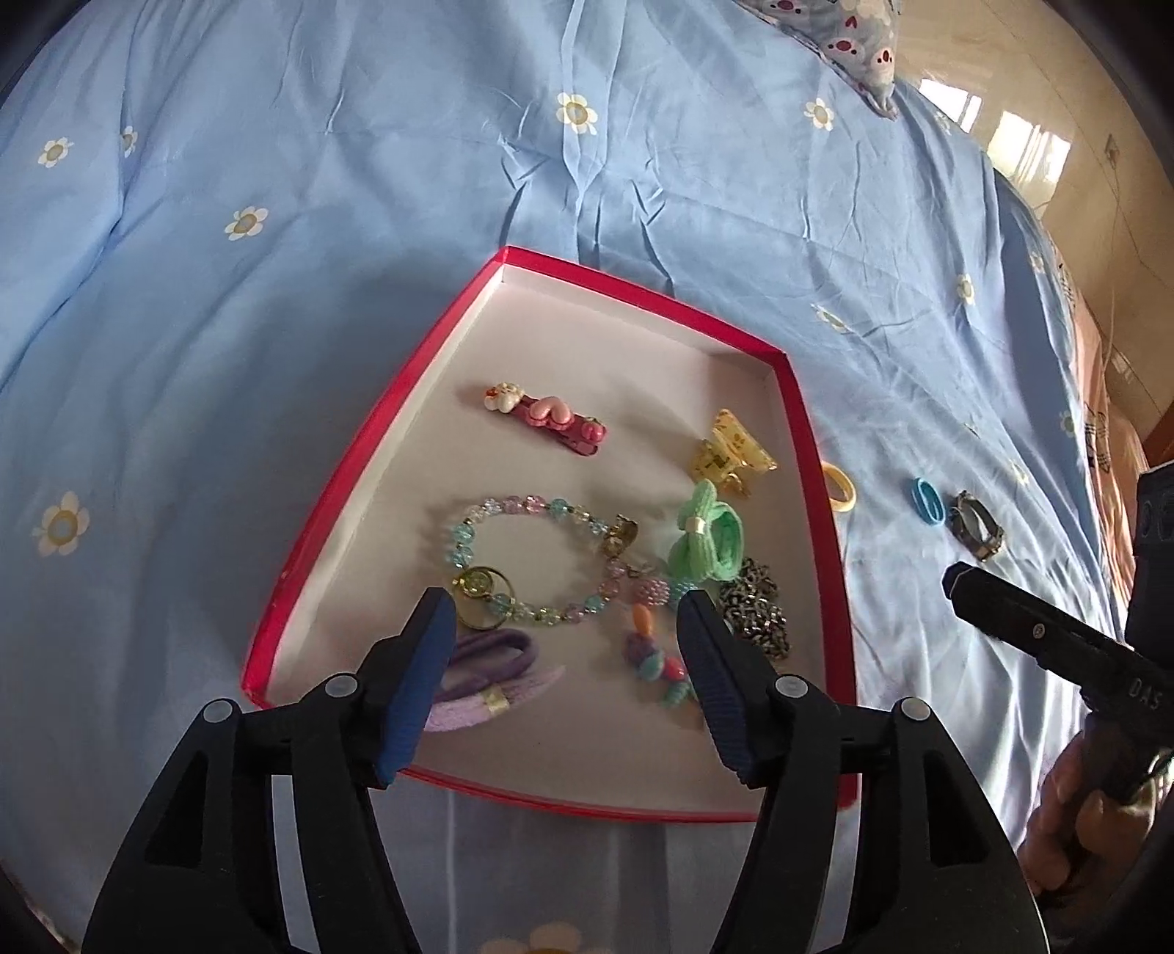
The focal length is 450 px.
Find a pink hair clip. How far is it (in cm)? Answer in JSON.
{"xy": [580, 432], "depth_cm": 20.7}
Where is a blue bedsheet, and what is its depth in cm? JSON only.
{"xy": [246, 203], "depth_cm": 29.5}
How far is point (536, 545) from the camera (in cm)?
17.8
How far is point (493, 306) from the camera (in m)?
0.267
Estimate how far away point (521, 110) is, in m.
0.309
